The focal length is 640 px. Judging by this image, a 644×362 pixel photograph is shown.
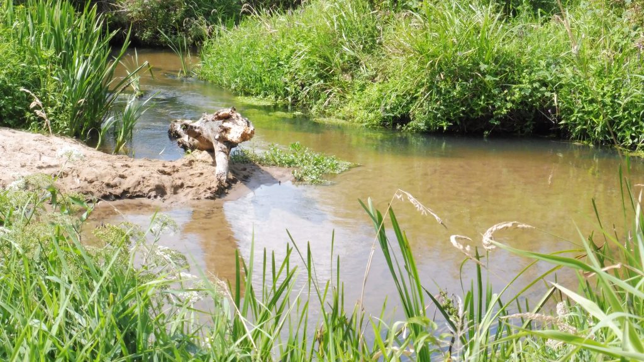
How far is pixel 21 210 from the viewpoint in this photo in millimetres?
3209

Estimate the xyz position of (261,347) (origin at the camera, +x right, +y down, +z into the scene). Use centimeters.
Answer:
(-21, 58, 223)

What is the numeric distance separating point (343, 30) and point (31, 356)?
372 inches

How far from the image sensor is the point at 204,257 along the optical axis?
15.5 ft

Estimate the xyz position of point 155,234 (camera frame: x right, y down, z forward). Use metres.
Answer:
(-0.70, 0.22, 2.67)

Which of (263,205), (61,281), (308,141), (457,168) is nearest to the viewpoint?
(61,281)

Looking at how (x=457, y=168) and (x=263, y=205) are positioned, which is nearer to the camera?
(x=263, y=205)

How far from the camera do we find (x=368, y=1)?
11.3 m

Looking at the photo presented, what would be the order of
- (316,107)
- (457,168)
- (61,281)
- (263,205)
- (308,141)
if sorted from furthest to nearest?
(316,107) → (308,141) → (457,168) → (263,205) → (61,281)

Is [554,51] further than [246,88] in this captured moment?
No

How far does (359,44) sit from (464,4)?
181cm

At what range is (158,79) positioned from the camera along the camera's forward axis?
1345cm

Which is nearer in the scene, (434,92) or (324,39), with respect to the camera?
(434,92)

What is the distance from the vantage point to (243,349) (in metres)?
2.33

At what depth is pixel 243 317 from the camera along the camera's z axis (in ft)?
7.46

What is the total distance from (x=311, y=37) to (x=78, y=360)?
959 cm

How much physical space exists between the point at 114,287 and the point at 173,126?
529 centimetres

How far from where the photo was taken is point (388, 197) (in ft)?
21.0

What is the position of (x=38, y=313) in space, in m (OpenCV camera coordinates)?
(-1.04, 0.48, 2.33)

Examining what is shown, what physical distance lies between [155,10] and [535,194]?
44.5 feet

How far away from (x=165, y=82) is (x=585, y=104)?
8282 mm

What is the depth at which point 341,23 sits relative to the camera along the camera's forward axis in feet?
35.7

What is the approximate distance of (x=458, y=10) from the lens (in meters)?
10.3
